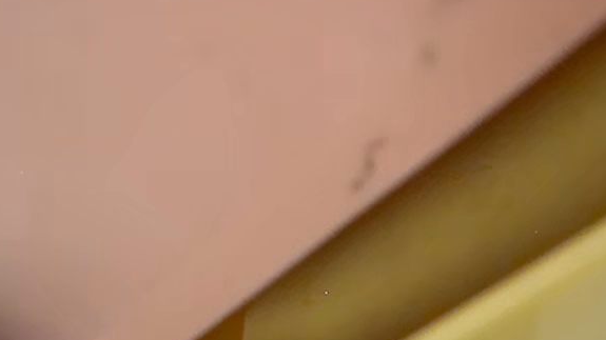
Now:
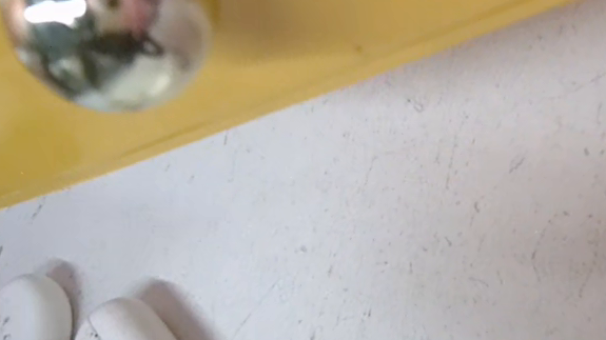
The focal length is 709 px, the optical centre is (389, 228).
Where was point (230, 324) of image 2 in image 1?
out of view
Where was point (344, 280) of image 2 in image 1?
out of view
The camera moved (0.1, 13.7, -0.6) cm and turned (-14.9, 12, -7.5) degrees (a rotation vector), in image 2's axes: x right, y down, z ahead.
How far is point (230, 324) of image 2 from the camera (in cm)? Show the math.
Same point in image 1: out of view, so can't triangulate
Depth by eye: about 25.5 cm
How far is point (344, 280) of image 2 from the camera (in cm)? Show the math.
Same point in image 1: out of view, so can't triangulate
Depth by eye: about 23.0 cm
